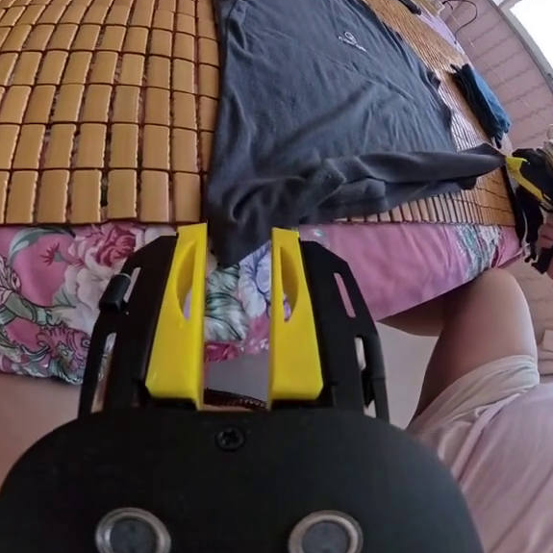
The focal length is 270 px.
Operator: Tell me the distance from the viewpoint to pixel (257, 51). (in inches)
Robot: Maybe 9.5in.
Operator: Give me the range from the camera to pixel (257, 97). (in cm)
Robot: Somewhere near 23.8cm.
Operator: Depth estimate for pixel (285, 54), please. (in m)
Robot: Pixel (285, 54) sits about 0.266m away.
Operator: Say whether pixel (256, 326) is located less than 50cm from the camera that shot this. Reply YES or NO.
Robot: YES
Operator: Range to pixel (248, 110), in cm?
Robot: It's 23.2cm away.
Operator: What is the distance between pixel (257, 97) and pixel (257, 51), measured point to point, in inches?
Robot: It's about 2.9in.
